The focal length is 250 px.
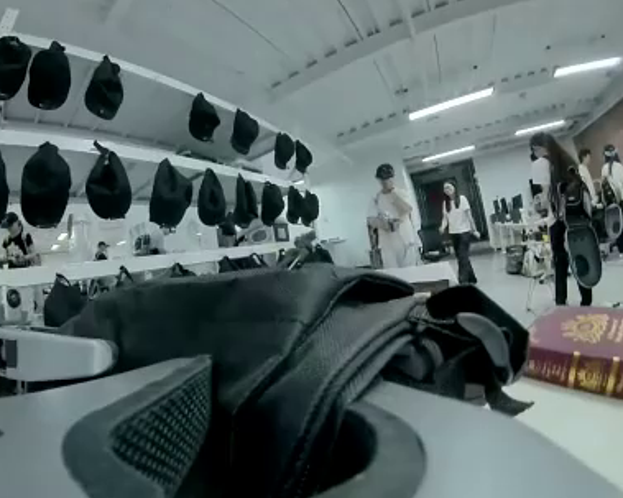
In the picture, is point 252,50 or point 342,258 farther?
point 342,258

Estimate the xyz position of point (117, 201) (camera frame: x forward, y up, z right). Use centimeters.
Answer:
(61.4, 15.0, -60.0)

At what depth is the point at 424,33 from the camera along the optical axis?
186.2 centimetres

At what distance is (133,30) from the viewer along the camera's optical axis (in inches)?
47.56

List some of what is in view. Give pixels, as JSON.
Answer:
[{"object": "book", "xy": [607, 359]}]

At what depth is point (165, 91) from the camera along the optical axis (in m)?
0.92

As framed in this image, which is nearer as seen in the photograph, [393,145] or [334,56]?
[334,56]

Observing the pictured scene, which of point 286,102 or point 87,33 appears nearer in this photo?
point 87,33

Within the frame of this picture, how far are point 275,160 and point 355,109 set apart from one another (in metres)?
2.57

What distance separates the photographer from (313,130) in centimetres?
393.6

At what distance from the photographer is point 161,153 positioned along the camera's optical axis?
82.8 centimetres

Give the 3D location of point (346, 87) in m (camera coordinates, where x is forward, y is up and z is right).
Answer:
(2.927, 2.064, 0.531)

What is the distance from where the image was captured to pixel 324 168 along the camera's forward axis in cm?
504.1

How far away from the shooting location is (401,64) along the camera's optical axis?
2.61 metres

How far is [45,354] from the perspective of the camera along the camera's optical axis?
0.09 meters

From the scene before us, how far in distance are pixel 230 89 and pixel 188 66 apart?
61.9 centimetres

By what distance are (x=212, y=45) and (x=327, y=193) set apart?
12.024 feet

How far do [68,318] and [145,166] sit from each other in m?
0.66
